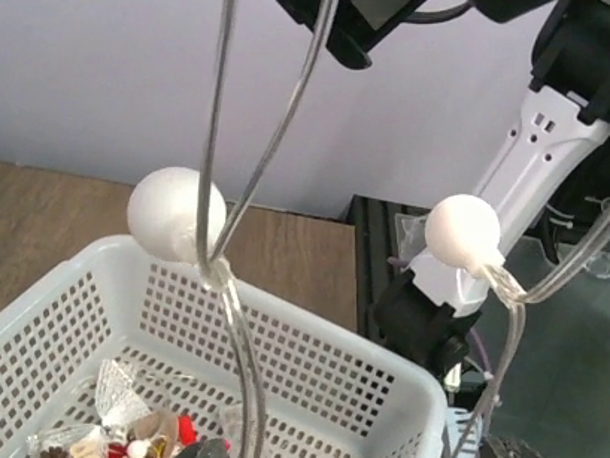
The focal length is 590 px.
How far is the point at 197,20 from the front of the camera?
2.292ft

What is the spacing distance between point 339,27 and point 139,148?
73.3cm

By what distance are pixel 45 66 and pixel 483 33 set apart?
1.746 ft

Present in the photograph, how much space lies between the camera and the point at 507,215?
45.9 cm

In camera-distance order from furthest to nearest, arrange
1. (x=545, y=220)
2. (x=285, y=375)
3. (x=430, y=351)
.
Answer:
1. (x=545, y=220)
2. (x=285, y=375)
3. (x=430, y=351)

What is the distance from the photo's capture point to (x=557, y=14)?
0.410 meters

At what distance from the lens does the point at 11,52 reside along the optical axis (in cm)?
74.1

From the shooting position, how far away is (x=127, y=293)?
56.6cm

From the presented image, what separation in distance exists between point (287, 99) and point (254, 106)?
44 mm

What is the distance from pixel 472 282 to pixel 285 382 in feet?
0.653

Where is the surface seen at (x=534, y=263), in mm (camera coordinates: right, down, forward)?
(326, 48, 805)

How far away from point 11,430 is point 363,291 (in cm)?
39.4

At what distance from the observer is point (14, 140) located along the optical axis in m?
0.821

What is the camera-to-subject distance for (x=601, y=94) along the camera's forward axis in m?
0.394

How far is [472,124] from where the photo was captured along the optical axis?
0.769 metres

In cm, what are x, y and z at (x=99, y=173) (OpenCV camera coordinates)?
(-28.7, -7.6, 84.7)

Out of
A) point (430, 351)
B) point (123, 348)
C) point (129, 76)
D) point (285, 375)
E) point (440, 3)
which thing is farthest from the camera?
point (129, 76)

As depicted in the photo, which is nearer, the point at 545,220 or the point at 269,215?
the point at 269,215

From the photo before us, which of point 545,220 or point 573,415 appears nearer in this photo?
point 573,415

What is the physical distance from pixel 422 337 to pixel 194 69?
0.444 metres

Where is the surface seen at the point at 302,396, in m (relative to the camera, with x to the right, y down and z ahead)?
(-0.002, 0.158, 0.547)

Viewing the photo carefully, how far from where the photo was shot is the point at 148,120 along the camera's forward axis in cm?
78.8

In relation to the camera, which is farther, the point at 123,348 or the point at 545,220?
the point at 545,220
